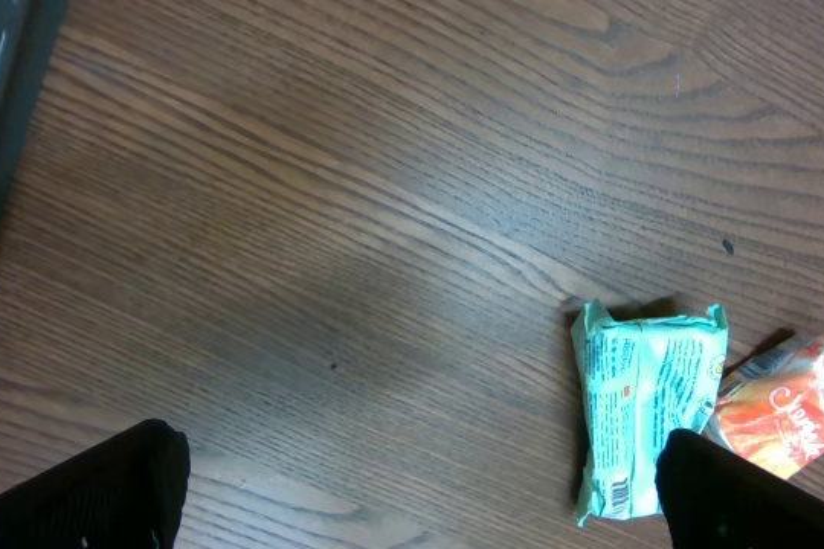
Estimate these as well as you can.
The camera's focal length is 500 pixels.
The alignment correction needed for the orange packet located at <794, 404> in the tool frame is 19.1 centimetres right and 9.6 centimetres down.
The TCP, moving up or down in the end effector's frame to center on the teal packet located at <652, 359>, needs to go 6.9 centimetres down.
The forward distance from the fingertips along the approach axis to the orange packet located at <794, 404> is 12.4 centimetres.
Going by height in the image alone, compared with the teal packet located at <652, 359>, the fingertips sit lower.
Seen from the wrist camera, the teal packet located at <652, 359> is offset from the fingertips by 11.4 centimetres right.
